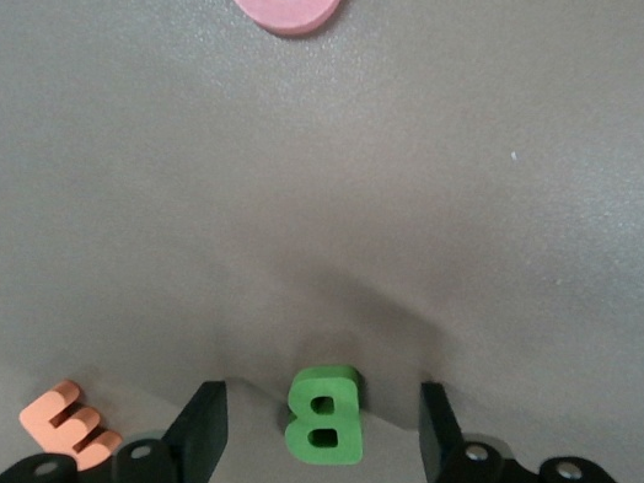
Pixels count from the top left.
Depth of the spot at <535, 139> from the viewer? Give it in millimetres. 131
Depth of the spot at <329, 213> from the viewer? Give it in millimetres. 144
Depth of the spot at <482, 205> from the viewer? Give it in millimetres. 137
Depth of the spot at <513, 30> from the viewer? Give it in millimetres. 126
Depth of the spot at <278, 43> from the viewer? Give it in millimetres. 136
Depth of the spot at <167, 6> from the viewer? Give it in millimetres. 138
